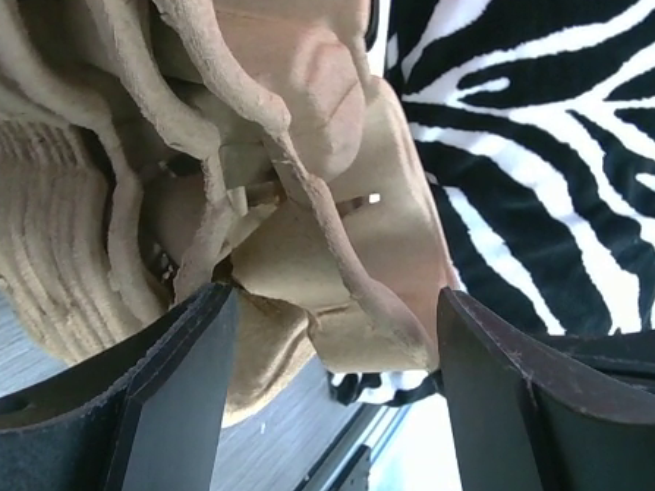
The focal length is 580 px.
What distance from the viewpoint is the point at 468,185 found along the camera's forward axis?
50.5 centimetres

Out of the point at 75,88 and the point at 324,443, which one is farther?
the point at 324,443

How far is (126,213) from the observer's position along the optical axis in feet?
0.51

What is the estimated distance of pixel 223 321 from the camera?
137 millimetres

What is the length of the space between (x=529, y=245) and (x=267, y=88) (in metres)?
0.42

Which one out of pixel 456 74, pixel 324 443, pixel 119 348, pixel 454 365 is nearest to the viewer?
pixel 119 348

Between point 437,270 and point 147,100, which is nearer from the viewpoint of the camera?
point 147,100

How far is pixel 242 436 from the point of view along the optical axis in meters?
0.42

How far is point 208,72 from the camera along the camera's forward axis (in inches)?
4.60

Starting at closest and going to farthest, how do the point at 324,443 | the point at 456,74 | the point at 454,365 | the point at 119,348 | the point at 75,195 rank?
the point at 119,348 < the point at 454,365 < the point at 75,195 < the point at 456,74 < the point at 324,443

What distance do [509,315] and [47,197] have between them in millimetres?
469

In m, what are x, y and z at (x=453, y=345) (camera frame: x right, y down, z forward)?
(0.028, 0.022, 0.126)

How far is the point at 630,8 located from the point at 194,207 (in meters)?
0.45

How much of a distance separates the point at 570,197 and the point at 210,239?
0.44 m

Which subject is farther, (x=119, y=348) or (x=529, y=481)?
(x=119, y=348)

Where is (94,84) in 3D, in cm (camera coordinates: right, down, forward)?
(-5.8, -4.0, 14.2)

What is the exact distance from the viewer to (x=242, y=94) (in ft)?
0.40

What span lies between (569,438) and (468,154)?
45.9 cm

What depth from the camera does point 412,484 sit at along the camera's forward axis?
0.91m

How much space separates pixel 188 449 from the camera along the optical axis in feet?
0.35

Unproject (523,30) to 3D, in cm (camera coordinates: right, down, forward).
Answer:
(16.2, -17.8, 46.4)

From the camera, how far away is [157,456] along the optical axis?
0.296 ft

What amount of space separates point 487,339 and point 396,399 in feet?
1.75
